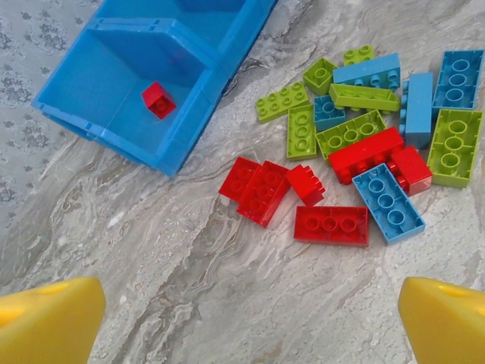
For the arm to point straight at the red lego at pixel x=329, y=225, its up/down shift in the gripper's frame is 80mm down.
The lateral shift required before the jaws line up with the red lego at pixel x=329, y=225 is 72mm to the right.
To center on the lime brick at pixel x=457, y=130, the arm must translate right.
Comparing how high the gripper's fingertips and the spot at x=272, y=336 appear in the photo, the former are higher.
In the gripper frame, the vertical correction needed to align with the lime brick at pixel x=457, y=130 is 2mm up.
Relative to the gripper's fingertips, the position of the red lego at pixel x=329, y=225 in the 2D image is higher.
